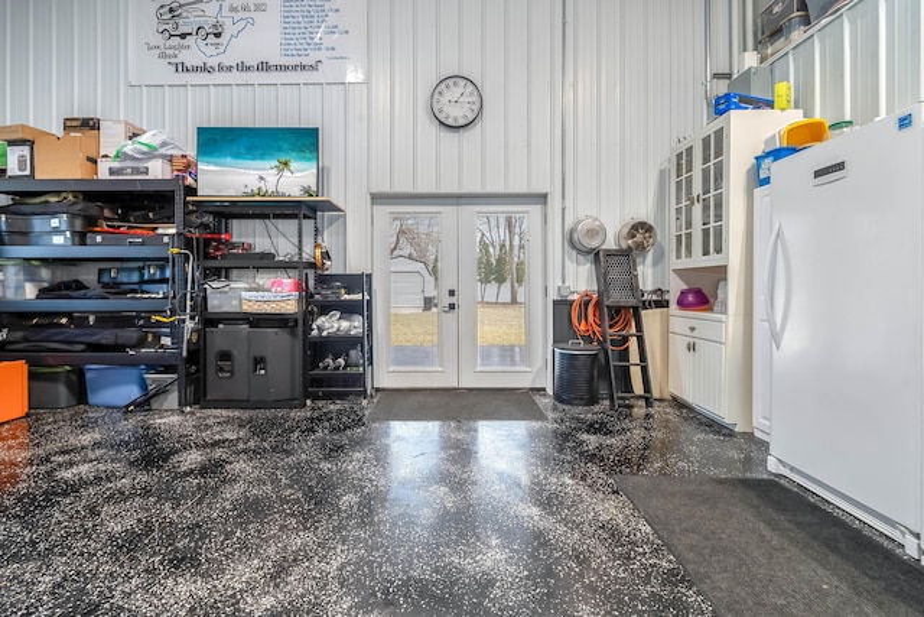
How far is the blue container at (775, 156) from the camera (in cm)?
305.5
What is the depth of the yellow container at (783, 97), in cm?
331.4
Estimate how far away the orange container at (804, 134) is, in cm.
291.2
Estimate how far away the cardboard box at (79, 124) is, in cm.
399.4
